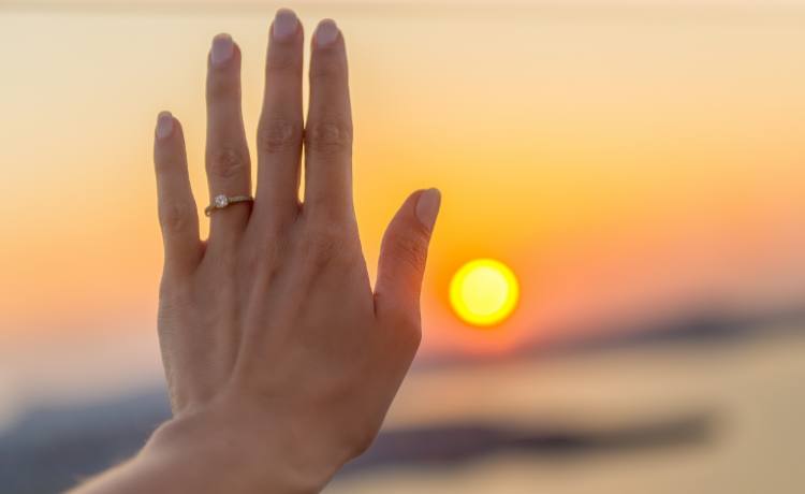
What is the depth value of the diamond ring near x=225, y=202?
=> From where the picture was taken, the diamond ring near x=225, y=202 is about 657 mm away.
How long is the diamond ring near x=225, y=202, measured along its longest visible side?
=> The longest visible dimension of the diamond ring near x=225, y=202 is 19 mm.
